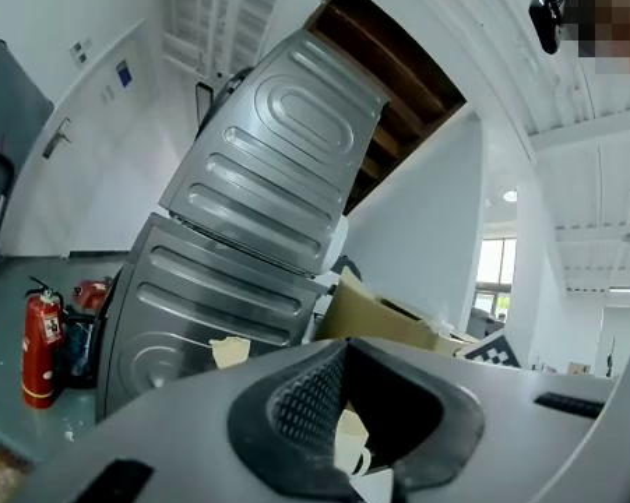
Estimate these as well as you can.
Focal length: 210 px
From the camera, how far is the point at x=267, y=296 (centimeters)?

Looks like 57.0cm.

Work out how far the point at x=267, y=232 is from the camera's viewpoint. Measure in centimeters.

Roughly 56.7cm.

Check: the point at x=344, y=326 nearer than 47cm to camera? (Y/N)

N

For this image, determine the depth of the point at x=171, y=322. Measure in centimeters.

Roughly 46.8cm.

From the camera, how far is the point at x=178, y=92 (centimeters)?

I'd estimate 195.9cm.

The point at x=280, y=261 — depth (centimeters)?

Roughly 58.3cm from the viewpoint.

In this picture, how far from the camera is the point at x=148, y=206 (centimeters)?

About 238.3cm from the camera.

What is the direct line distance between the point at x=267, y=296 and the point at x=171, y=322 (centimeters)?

About 25.3cm.

